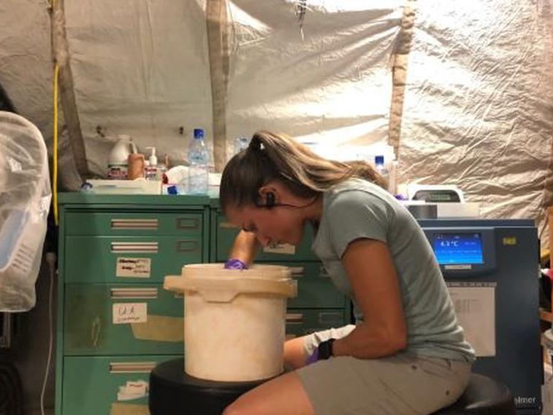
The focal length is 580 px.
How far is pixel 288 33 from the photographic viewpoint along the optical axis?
2.50 m

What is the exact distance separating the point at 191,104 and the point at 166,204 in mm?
666

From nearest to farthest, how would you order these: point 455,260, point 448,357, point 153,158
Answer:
point 448,357 < point 455,260 < point 153,158

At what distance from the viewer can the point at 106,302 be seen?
201 cm

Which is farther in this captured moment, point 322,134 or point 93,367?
point 322,134

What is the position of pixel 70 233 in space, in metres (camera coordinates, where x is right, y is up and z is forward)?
(-0.71, -0.09, 2.01)

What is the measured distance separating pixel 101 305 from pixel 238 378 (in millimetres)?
793

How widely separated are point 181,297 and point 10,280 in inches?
24.1

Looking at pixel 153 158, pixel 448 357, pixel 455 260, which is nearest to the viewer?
pixel 448 357

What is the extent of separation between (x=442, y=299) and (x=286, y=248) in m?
0.82

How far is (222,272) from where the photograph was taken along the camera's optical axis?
1.44 m

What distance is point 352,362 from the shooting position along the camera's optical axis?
4.22ft

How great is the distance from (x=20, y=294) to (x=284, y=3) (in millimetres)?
1577

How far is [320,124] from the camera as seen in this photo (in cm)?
262

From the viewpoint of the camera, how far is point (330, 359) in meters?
1.31

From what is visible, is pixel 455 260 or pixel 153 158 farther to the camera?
pixel 153 158

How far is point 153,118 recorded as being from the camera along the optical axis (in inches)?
99.9

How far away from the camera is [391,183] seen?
97.8 inches

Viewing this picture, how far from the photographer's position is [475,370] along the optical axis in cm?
196

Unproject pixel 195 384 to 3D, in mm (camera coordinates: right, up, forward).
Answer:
(-187, -408, 1338)

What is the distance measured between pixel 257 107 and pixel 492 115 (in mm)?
1085

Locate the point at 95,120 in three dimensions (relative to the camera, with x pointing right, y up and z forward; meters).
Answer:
(-0.78, 0.38, 2.50)

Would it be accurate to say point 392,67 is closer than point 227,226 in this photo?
No
